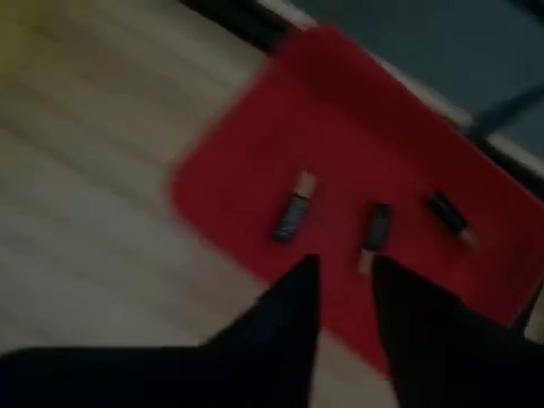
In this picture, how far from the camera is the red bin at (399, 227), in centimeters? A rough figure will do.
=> 24 centimeters
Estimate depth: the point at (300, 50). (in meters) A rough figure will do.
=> 0.21 meters
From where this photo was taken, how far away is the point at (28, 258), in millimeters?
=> 234 millimeters
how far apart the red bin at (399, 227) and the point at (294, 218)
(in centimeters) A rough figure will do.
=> 7 centimeters
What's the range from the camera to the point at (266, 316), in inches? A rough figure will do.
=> 3 inches
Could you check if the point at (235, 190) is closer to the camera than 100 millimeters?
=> No
